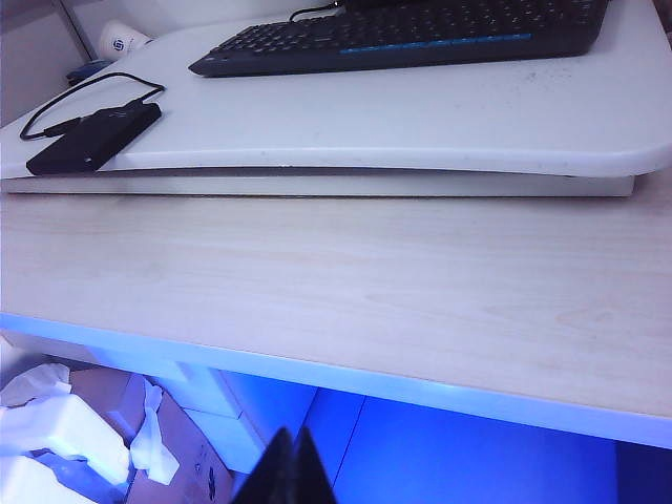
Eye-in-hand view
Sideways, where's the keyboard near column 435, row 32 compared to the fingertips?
That's 8.7 centimetres right.
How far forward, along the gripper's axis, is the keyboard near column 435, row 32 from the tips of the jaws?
The keyboard near column 435, row 32: 42.6 centimetres.
